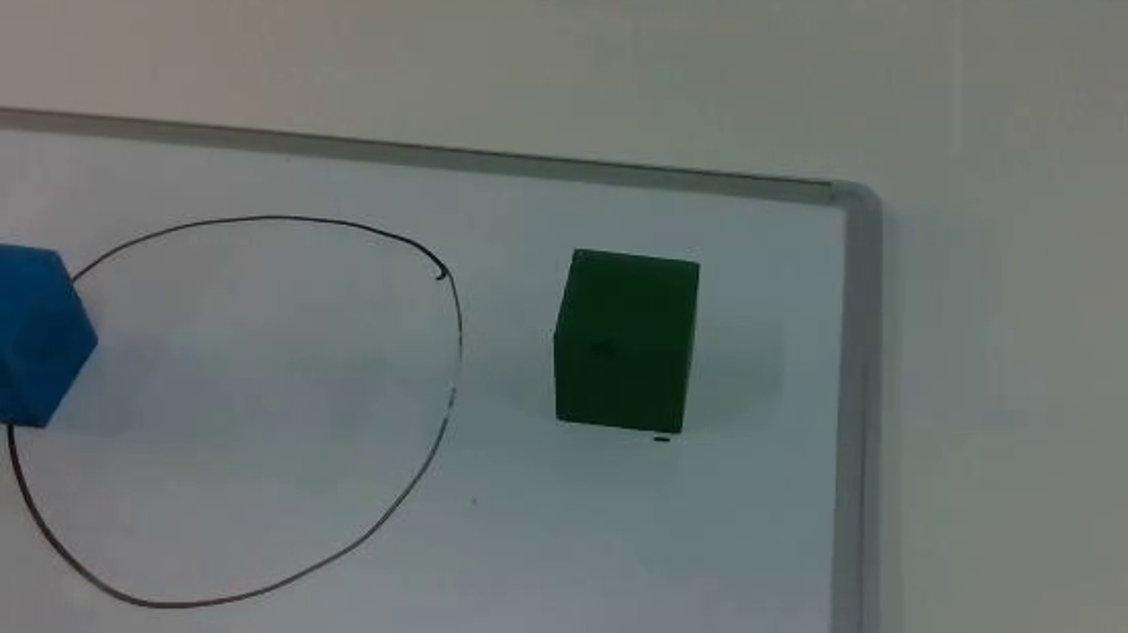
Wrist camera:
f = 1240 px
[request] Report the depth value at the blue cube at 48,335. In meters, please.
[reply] 0.470 m from the camera.
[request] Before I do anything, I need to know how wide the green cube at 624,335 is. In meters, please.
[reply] 0.050 m, roughly.
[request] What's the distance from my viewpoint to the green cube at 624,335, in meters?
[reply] About 0.447 m from the camera.
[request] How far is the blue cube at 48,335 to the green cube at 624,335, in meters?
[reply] I'd say 0.217 m.
